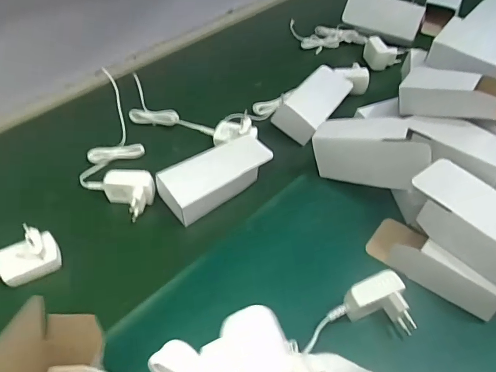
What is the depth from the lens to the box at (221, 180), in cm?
52.9
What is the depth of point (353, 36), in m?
0.773
